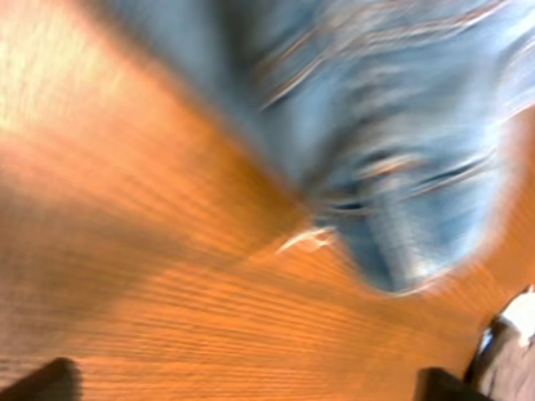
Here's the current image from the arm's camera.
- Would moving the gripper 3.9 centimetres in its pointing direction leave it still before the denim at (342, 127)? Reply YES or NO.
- YES
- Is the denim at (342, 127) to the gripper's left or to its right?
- Right
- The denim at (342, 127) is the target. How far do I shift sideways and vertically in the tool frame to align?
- Right: 3.0 centimetres; up: 4.4 centimetres
